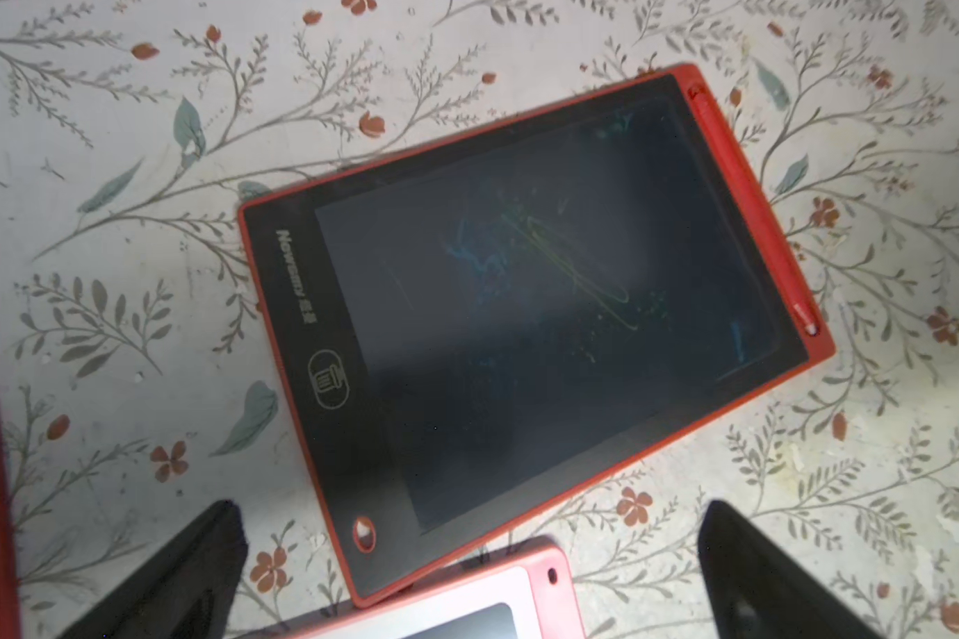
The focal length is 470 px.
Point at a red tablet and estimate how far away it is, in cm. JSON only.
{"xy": [531, 292], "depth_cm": 19.4}
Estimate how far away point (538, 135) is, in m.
0.21
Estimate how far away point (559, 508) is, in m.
0.18
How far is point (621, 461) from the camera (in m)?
0.18
